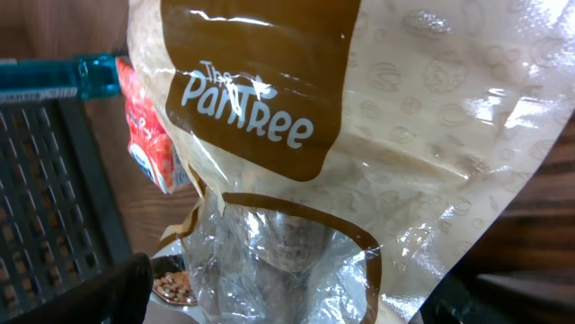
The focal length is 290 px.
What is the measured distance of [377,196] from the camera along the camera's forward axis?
0.273ft

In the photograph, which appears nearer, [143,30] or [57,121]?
[143,30]

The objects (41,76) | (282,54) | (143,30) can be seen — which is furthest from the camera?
(41,76)

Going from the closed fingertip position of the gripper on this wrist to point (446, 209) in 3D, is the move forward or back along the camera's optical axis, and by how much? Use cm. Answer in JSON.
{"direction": "back", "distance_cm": 1.9}

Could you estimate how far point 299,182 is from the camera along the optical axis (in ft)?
0.29

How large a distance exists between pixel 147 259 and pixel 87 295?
0.088ft

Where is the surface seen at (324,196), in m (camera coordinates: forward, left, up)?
(0.088, -0.012, -0.011)

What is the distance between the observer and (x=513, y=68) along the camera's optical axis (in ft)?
0.21

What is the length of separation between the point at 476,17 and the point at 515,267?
0.06m

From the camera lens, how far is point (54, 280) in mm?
389

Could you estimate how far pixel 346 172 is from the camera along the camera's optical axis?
3.28 inches

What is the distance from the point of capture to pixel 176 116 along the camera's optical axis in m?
0.10

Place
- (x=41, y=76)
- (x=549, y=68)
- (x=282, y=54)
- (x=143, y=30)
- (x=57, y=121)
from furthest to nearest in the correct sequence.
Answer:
(x=57, y=121), (x=41, y=76), (x=143, y=30), (x=282, y=54), (x=549, y=68)

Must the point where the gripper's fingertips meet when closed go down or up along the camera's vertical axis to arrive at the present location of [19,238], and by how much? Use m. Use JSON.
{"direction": "down", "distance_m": 0.064}

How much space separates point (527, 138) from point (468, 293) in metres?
0.04

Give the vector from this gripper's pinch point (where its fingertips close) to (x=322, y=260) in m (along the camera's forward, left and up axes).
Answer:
(0.001, -0.013, 0.002)

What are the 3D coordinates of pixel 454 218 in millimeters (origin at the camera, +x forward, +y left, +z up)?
(75, -44, -15)

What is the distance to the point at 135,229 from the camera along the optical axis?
0.39 metres

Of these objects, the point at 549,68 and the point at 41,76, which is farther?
the point at 41,76

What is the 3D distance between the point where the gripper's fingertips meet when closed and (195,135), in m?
0.05

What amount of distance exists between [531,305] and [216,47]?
114 mm

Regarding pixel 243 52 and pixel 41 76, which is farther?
pixel 41 76

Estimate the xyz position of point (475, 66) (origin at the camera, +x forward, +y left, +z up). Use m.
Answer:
(0.067, -0.044, 0.022)

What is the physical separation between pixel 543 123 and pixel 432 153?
0.074ft

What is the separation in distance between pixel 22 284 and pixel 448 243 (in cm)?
49.4

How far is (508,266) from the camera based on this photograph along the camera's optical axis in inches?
3.01

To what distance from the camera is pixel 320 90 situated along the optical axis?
0.08m
